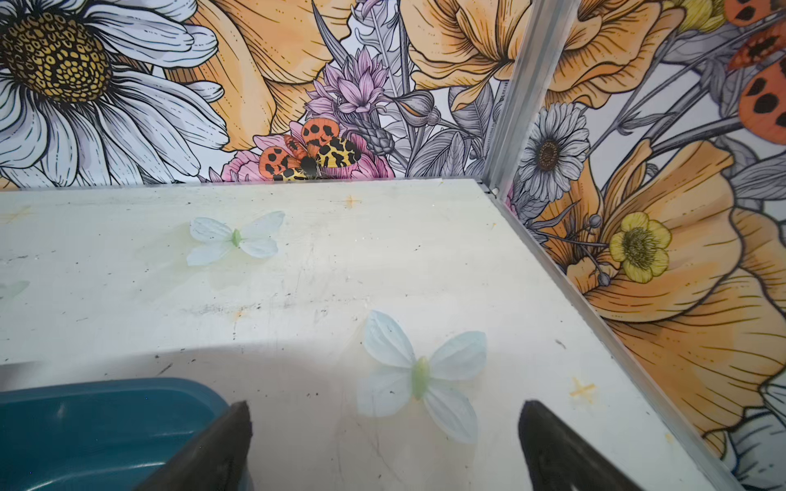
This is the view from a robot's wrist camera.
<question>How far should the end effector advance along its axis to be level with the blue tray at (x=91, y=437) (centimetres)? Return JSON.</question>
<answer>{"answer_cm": 2.7}</answer>
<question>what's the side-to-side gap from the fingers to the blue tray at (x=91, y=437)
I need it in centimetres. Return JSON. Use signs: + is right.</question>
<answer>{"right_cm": -14.8}</answer>
